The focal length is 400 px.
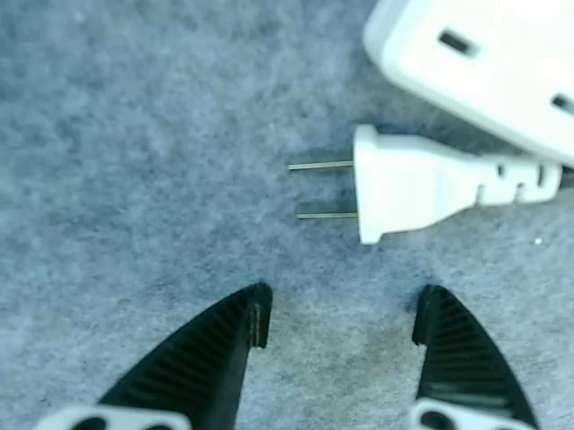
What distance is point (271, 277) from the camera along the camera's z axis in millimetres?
124

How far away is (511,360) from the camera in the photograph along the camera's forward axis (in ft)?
0.476

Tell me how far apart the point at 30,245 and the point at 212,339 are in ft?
0.199

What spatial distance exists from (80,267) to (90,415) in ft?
0.199

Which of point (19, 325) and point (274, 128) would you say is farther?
point (19, 325)

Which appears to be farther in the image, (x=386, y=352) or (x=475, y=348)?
(x=386, y=352)

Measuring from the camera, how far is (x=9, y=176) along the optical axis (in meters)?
0.103

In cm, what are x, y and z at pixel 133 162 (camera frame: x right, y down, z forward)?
(-4.1, -1.3, 10.2)

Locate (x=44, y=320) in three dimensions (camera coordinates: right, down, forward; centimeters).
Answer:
(-8.2, 3.4, 13.1)

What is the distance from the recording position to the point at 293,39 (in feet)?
0.281

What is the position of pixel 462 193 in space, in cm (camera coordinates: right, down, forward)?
(3.7, -0.5, 9.2)

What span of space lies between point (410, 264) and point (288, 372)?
62mm

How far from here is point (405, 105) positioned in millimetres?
95

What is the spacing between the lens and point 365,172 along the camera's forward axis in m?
0.089

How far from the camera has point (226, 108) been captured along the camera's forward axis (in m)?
0.093

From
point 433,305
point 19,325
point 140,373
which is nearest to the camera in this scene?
point 140,373

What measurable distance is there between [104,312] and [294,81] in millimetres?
95

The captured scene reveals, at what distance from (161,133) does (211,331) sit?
50 millimetres

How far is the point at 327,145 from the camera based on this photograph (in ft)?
0.322

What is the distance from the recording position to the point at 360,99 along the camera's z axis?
0.094 meters

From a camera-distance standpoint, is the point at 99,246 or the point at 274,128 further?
the point at 99,246

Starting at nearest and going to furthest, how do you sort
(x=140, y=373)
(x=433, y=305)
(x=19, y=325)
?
(x=140, y=373)
(x=433, y=305)
(x=19, y=325)

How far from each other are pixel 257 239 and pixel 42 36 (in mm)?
69
